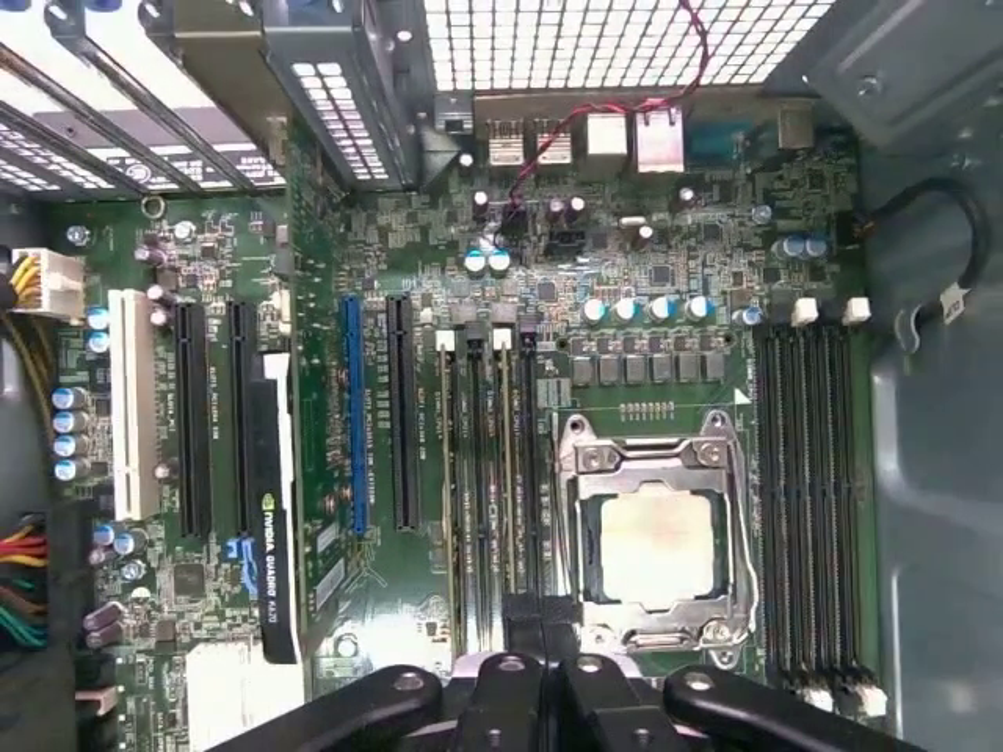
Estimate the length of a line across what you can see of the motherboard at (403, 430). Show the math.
Real size ≈ 30.9 cm
Edges: (87, 447), (869, 407)
Size in the image = sqrt((869 - 87)^2 + (447 - 407)^2) = 783 px
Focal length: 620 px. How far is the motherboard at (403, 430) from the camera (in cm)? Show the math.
Depth = focal length * real size / size in the image = 620 * 30.9 / 783 = 24.5 cm
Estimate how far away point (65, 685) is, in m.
0.212
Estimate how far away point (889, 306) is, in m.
0.237
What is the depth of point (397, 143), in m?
0.204
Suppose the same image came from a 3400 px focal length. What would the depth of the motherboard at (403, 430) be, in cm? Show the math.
Depth = focal length * real size / size in the image = 3400 * 30.9 / 783 = 134.2 cm
